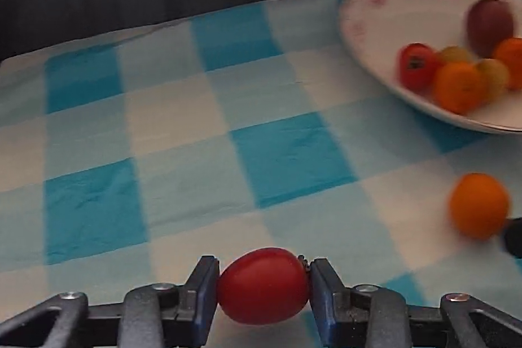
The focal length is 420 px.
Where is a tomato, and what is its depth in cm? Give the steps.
Location: (264, 287)
Opposite edges: (256, 250), (269, 324)
Apparent size = sqrt((269 - 256)^2 + (324 - 250)^2) = 75 px
Actual size ≈ 2.6 cm
Depth = focal length * actual size / apparent size = 420 * 2.6 / 75 = 14.6 cm
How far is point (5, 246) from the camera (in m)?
0.185
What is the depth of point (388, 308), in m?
0.094
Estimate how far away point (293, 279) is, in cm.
13.7
